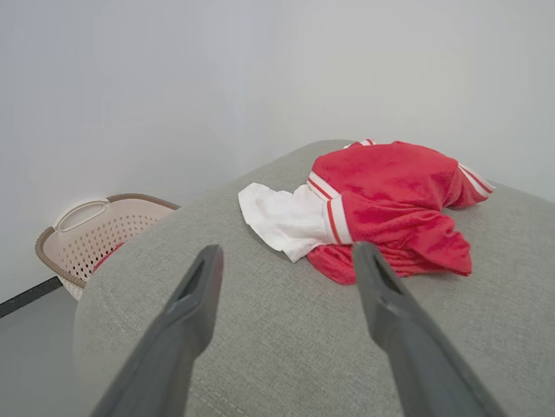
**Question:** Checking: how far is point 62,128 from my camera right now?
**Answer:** 66.6 cm

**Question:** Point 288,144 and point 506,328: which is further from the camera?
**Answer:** point 288,144

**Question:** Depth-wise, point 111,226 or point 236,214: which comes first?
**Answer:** point 236,214

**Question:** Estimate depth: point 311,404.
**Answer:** 20.4 cm

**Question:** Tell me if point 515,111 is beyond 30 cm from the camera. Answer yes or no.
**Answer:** yes

